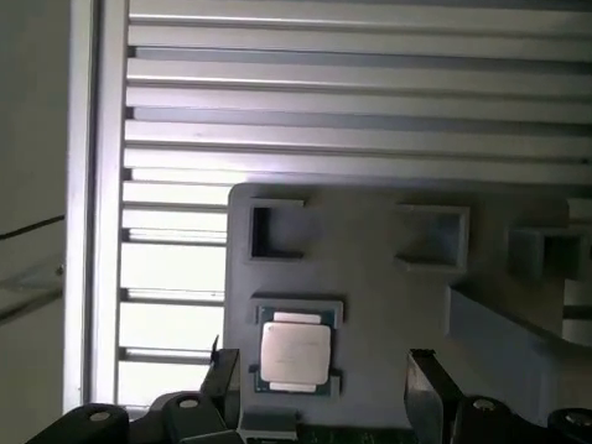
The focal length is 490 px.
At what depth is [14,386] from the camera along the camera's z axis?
1159mm

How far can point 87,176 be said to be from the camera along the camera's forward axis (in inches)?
12.37

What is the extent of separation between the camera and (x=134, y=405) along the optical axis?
0.324 metres

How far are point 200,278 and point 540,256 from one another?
20.5 centimetres

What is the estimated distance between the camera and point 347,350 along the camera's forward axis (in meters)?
0.316

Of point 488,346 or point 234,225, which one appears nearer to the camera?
point 488,346

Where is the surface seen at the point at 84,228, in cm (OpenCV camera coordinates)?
(-13.8, 0.4, 31.6)

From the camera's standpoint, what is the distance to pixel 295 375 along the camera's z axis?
30.1 cm

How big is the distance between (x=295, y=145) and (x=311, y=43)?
66mm

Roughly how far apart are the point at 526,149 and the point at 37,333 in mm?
1176

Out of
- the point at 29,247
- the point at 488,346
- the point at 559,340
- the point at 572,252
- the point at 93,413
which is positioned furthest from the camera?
the point at 29,247

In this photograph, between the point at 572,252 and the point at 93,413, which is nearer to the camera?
the point at 93,413

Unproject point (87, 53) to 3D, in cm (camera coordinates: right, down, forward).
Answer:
(-13.5, -10.9, 31.0)

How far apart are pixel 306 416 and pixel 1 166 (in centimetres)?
111.1

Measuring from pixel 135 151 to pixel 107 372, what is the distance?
5.82 inches

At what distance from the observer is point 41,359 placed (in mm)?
1154

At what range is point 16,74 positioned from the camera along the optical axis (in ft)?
3.693

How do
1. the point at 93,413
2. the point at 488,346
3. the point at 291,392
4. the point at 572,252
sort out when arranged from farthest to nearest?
the point at 291,392 > the point at 572,252 > the point at 488,346 > the point at 93,413

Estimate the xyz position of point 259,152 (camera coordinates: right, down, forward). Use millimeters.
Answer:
(-24, -45, 316)

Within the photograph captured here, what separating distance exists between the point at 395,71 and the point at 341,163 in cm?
6.9

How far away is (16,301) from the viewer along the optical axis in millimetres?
1150

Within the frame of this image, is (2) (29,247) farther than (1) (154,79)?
Yes

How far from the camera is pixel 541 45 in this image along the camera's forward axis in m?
0.313
